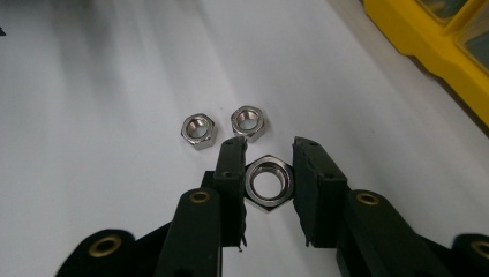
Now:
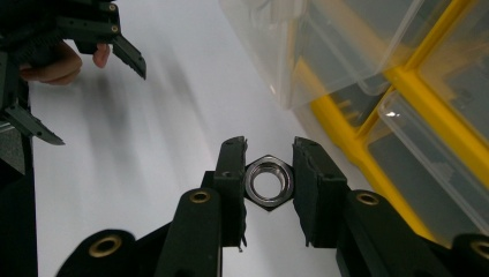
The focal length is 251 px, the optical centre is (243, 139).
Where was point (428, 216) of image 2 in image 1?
out of view
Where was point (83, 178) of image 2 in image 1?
[50, 101]
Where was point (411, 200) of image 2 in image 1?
out of view
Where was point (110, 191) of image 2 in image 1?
[85, 116]
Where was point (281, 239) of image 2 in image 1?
hidden
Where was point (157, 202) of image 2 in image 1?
[149, 130]
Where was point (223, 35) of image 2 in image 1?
out of view
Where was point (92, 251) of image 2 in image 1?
on the gripper
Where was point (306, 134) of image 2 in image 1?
[359, 42]
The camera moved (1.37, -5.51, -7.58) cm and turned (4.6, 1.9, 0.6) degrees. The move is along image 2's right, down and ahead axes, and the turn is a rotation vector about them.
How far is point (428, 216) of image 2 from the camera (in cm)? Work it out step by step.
Same point in image 1: out of view, so can't triangulate
Depth ≈ 20.1 cm
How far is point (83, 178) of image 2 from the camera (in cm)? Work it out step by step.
Same point in image 1: (50, 101)
Lens distortion: small
Without the rotation = (50, 101) rotated by (-4.6, -1.9, -0.6) degrees = (38, 123)
Shift in y = 123 - 178 = -55 px
Pixels from centre = 123 - 139 = -16 px
Depth = (focal length × move down - pixels from centre × move ahead) / shift = (251 × (-5.51) - (-16) × (-7.58)) / (-55) = (-1383.01 - 121.28) / (-55) = -1504.29 / (-55) = 27.4 cm
